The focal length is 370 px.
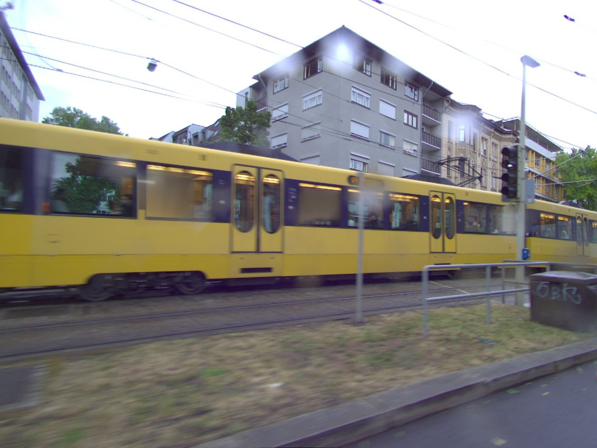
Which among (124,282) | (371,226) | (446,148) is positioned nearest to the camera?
(124,282)

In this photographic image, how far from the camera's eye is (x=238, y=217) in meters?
9.00

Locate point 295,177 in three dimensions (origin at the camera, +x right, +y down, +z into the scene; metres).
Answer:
(-0.09, -1.20, 9.93)

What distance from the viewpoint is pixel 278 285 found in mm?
9974

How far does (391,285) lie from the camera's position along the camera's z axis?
11.3 metres

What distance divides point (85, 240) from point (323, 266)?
5.85m

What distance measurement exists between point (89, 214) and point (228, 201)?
2940 millimetres

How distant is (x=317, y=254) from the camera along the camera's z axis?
1022 centimetres

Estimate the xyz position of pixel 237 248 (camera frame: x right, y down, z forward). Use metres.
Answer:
(-1.51, 0.59, 9.07)

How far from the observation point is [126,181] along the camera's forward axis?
393 inches

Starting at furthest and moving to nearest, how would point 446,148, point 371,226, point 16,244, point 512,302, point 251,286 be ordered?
1. point 446,148
2. point 371,226
3. point 251,286
4. point 512,302
5. point 16,244

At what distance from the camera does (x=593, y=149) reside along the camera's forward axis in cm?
5663

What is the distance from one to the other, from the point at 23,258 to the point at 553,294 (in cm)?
898

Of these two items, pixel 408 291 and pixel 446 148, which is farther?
pixel 446 148

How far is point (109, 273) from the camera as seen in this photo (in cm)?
776

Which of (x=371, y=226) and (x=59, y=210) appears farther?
(x=371, y=226)

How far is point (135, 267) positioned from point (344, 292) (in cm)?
570

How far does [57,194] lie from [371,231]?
809 centimetres

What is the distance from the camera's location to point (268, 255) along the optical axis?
943 centimetres

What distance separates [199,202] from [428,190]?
305 inches

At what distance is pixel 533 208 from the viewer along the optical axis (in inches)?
653

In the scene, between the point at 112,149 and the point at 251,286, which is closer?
the point at 112,149

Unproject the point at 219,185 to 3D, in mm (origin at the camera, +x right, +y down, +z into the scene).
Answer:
(-1891, -888, 8803)
